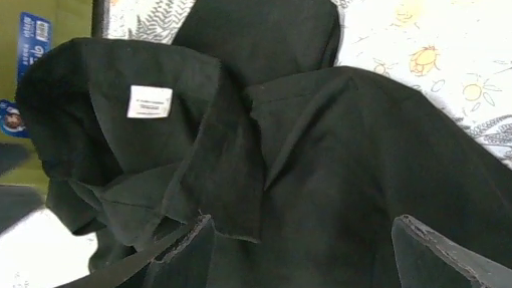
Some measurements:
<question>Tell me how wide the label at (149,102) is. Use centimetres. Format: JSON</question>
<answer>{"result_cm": 3.2}</answer>
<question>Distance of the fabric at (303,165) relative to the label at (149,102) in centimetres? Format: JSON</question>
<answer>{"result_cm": 14.6}</answer>
